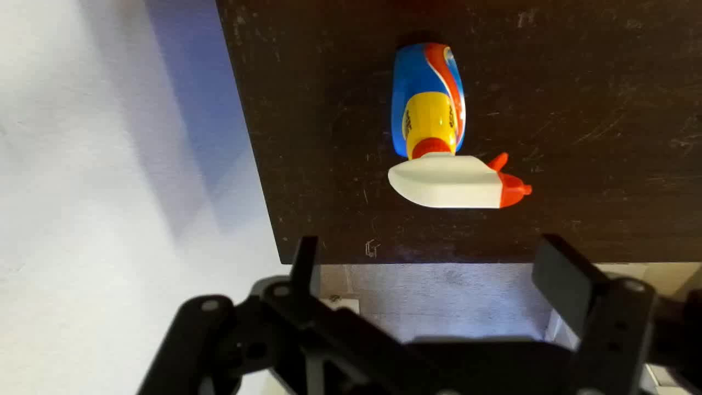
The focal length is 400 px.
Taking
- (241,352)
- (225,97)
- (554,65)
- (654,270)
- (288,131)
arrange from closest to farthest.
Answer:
1. (241,352)
2. (554,65)
3. (288,131)
4. (225,97)
5. (654,270)

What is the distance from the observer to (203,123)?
75.9cm

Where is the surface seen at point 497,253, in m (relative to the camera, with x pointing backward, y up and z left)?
(-0.638, -0.085, -0.227)

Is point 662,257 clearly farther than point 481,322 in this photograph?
No

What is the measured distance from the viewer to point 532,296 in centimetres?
167.9

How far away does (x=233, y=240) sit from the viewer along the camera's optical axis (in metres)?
0.884

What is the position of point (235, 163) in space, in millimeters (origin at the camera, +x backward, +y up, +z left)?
(-862, 78, 255)

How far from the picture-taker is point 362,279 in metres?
1.739

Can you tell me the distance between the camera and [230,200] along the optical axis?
85.9 centimetres

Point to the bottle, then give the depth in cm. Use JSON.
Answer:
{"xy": [430, 118], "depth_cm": 33.5}

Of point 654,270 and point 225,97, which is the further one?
point 654,270

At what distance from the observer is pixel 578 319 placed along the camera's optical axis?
0.429ft

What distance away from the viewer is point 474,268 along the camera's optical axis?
163.1cm

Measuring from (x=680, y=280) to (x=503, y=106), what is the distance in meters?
1.390

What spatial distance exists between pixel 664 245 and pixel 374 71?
497mm

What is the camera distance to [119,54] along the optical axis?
562mm

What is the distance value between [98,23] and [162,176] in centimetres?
24.6

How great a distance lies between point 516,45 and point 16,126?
58.3cm
